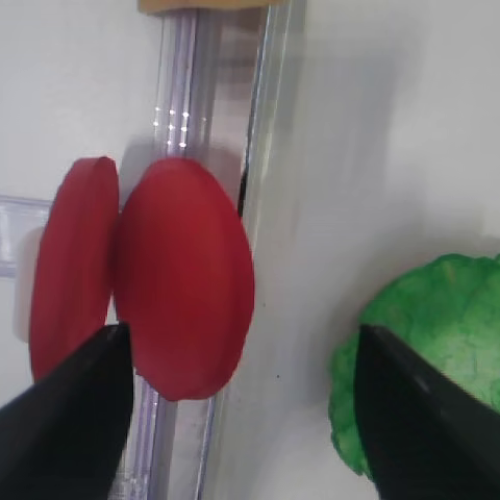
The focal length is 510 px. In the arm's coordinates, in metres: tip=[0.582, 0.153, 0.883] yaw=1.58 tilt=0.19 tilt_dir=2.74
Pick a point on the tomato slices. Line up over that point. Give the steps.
Tomato slices: pixel (184, 276)
Going straight down, the gripper lands at: (238, 308)
Error right in the picture ≈ -0.015 m
Error up in the picture ≈ 0.008 m
Picture right, in the arm's axes = (cos(yaw), sin(yaw)) = (cos(1.58), sin(1.58)) = (-0.009, 1.000)
Picture up, in the arm's axes = (-sin(yaw), cos(yaw)) = (-1.000, -0.009)
Move = error right · picture right + error up · picture up = -0.015 · (-0.009, 1.000) + 0.008 · (-1.000, -0.009) = (-0.008, -0.015) m
New position = tip + move = (0.582, 0.153) + (-0.008, -0.015) = (0.574, 0.138) m
Distance to move = √((-0.008)² + (-0.015)²) = 0.017 m
Already lined up (within 0.02 m)? 0.017 < 0.02, so yes
